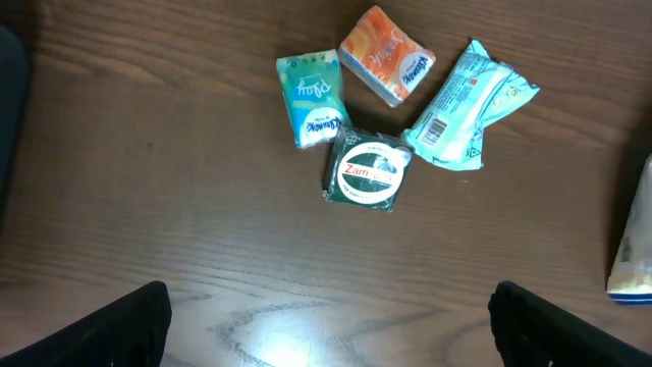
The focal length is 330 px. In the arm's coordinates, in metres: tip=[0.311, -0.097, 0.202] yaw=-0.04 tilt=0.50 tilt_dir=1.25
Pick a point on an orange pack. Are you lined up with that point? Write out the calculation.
Orange pack: pixel (390, 61)
Where the gripper would land: (292, 225)
Offset right in the picture ≈ 0.079 m
Offset up in the picture ≈ 0.144 m
Picture right, in the arm's axes = (cos(yaw), sin(yaw)) = (cos(-0.04), sin(-0.04)) = (0.999, -0.040)
Picture up, in the arm's axes = (-sin(yaw), cos(yaw)) = (0.040, 0.999)
Move = offset right × picture right + offset up × picture up = 0.079 × (0.999, -0.040) + 0.144 × (0.040, 0.999) = (0.085, 0.141) m
Goal = tip + move = (0.311, -0.097) + (0.085, 0.141) = (0.396, 0.044) m
Distance to move = √(0.085² + 0.141²) = 0.165 m
Lined up (within 0.02 m)? 0.165 ≥ 0.02, so no
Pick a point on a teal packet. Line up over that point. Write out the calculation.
Teal packet: pixel (485, 91)
Where the gripper would land: (292, 225)
Offset right in the picture ≈ 0.164 m
Offset up in the picture ≈ 0.122 m
Picture right, in the arm's axes = (cos(yaw), sin(yaw)) = (cos(-0.04), sin(-0.04)) = (0.999, -0.040)
Picture up, in the arm's axes = (-sin(yaw), cos(yaw)) = (0.040, 0.999)
Move = offset right × picture right + offset up × picture up = 0.164 × (0.999, -0.040) + 0.122 × (0.040, 0.999) = (0.169, 0.115) m
Goal = tip + move = (0.311, -0.097) + (0.169, 0.115) = (0.480, 0.018) m
Distance to move = √(0.169² + 0.115²) = 0.204 m
Lined up before moving (within 0.02 m)? 0.204 ≥ 0.02, so no
